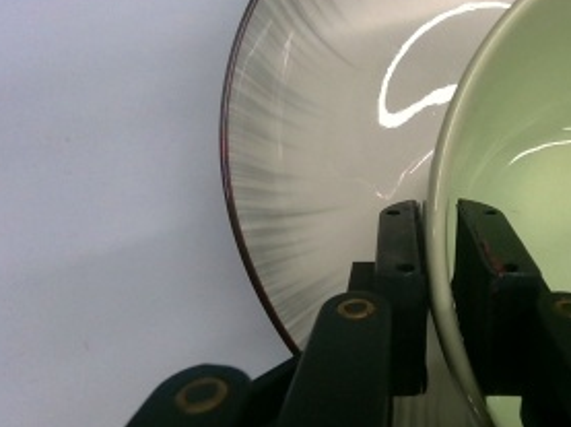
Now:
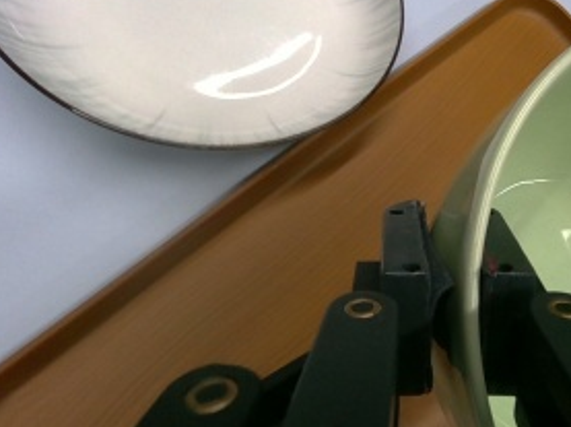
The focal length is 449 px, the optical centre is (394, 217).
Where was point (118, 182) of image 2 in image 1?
hidden
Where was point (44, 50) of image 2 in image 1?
[294, 222]
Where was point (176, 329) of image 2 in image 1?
out of view
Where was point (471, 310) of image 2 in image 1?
moved
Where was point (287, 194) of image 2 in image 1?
out of view
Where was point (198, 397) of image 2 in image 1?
on the gripper
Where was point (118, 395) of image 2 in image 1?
out of view
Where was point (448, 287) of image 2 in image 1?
on the gripper
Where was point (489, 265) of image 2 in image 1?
on the gripper
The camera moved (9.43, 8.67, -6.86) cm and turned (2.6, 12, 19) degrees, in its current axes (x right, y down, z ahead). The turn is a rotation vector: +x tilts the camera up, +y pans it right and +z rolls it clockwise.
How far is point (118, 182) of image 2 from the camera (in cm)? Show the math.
In image 1: hidden, so can't triangulate
Depth by eye ≈ 19.0 cm
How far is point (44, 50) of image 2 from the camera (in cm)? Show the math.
In image 1: (294, 222)
Lens distortion: small
With the camera's turn undone = (294, 222) rotated by (-2.6, -12, -19) degrees = (202, 294)
Shift in y = 294 - 50 = 244 px
Pixels from centre = 294 - 217 = 77 px
Depth = (focal length * move down - pixels from centre * move ahead) / shift = (449 * 8.67 - 77 * (-6.86)) / 244 = (3892.83 - (-528.22)) / 244 = 4421.05 / 244 = 18.1 cm
